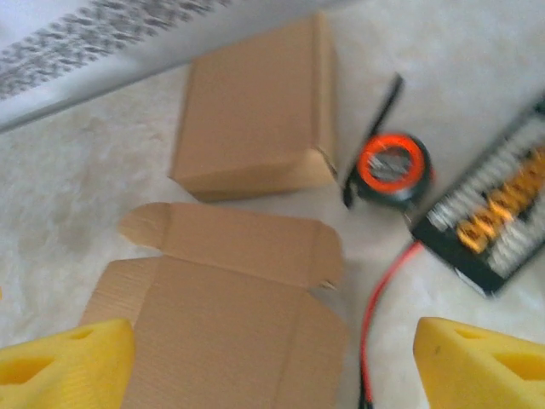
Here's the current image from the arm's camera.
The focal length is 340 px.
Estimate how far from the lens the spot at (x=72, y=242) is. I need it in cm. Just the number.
43.3
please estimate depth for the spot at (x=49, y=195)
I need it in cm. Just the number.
49.7
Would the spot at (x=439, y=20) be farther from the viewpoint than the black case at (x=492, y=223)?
Yes.
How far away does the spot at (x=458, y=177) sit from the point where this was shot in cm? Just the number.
25.6
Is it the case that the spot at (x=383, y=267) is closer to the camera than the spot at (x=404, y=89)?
Yes.
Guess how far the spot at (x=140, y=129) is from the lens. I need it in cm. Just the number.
45.8
